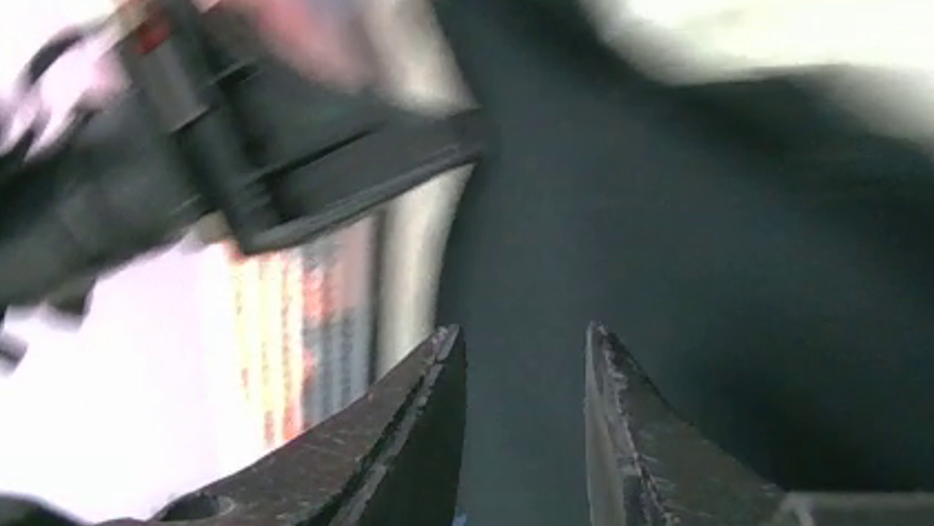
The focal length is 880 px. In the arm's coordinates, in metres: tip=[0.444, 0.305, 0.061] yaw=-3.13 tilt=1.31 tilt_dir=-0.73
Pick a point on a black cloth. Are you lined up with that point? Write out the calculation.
Black cloth: at (782, 267)
Going straight down, the gripper lands at: (753, 325)
Offset right in the image ≈ 0.007 m
Offset up in the image ≈ 0.013 m
Image right, in the arm's axes = (cos(yaw), sin(yaw)) = (cos(-3.13), sin(-3.13)) = (-1.000, -0.012)
Image up, in the arm's axes = (-sin(yaw), cos(yaw)) = (0.012, -1.000)
Move = offset right × image right + offset up × image up = 0.007 × (-1.000, -0.012) + 0.013 × (0.012, -1.000) = (-0.007, -0.013) m
New position = tip + move = (0.444, 0.305) + (-0.007, -0.013) = (0.437, 0.292) m
Length of the move = √((-0.007)² + (-0.013)²) = 0.015 m
Lined up (within 0.02 m)? 0.015 < 0.02, so yes
